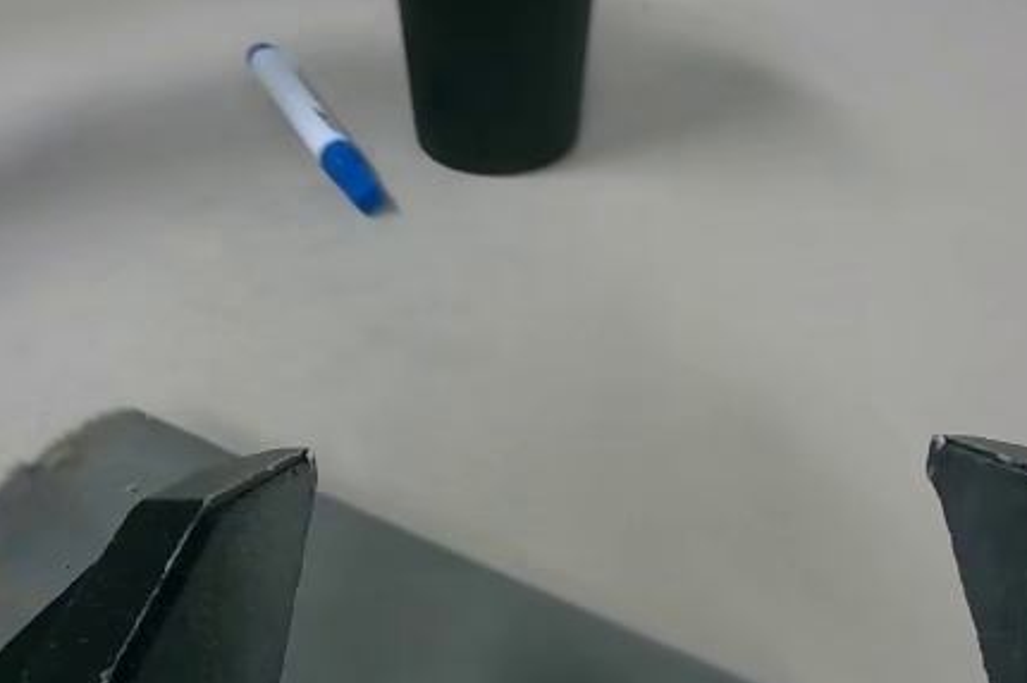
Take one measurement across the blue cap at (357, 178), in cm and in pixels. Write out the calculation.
Real size ≈ 2.6 cm
Edge pixels: (327, 145), (383, 207)
Size in the image = √((383 − 327)² + (207 − 145)²) = 84 px
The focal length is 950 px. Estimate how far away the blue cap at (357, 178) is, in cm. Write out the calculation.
Distance from the camera = focal length × real size ÷ size in the image = 950 × 2.6 ÷ 84 = 29.4 cm
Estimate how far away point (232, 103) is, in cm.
35.4
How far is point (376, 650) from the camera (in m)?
0.160
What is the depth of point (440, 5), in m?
0.279
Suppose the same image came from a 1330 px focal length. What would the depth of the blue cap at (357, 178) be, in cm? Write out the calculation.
Distance from the camera = focal length × real size ÷ size in the image = 1330 × 2.6 ÷ 84 = 41.2 cm
